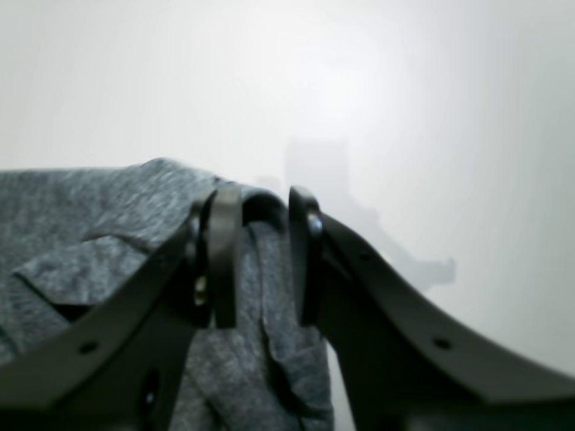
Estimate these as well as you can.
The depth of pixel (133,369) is 6 cm.
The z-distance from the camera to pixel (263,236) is 20 cm.
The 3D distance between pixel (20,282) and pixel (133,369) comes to 12 cm.
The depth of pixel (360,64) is 23 cm.
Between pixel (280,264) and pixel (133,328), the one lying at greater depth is pixel (280,264).
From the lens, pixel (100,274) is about 15 cm away.
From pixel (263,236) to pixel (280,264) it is 2 cm.
